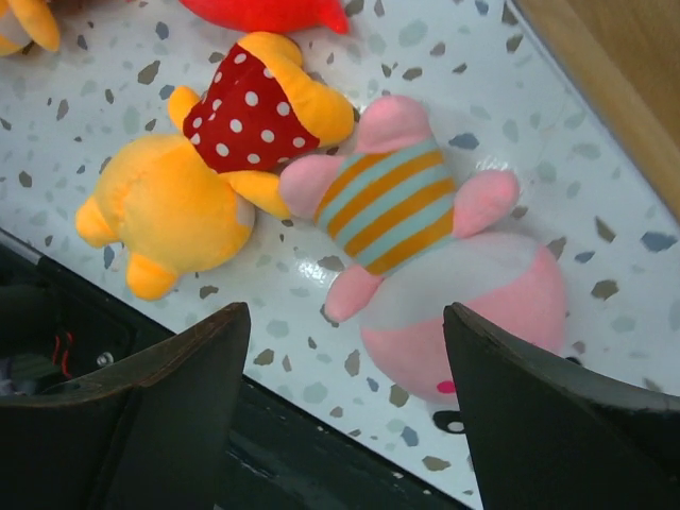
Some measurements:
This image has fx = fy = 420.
Check whether the polka-dot bib @ (x=244, y=126) sits less than 7 cm away from the jaw tips. Write 1 for yes and 0 for no. 0
The red fish-like toy @ (x=279, y=16), relative to the gripper: left side or right side? Left
How far left or right of the fingertips is the pink stuffed toy @ (x=388, y=202)? Give it in cm. 2.4 cm right
Camera-to-red fish-like toy @ (x=279, y=16) range? Give it in cm. Approx. 28.0 cm
The pink stuffed toy @ (x=388, y=202): how far in front of the fingers, along the direction the hand points? Give it in cm. Approx. 9.3 cm
